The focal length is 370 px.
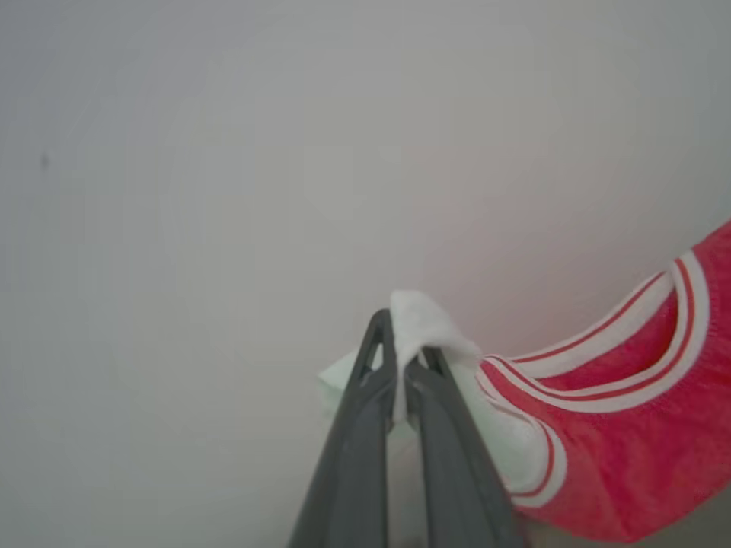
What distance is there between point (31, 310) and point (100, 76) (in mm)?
176

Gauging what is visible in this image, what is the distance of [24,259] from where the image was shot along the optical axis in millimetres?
248

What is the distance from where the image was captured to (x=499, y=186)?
255 millimetres

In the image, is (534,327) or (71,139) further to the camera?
(534,327)

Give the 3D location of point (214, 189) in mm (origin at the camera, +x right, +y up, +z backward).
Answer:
(-94, 53, -241)

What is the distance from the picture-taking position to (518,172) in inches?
9.95

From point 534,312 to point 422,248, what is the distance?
11.7 cm

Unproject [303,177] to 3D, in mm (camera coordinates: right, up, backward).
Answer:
(-39, 61, -243)

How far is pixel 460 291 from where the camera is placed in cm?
28.0

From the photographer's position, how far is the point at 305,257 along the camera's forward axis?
0.866 ft

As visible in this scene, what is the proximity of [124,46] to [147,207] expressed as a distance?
3.55 inches

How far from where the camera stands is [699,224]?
10.97 inches

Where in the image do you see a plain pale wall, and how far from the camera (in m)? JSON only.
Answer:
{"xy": [142, 191], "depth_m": 0.238}

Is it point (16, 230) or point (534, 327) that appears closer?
point (16, 230)

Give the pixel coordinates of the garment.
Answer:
(676, 396)

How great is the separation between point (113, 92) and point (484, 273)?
0.856 ft

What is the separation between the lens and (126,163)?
232mm

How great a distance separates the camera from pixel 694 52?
0.24 meters
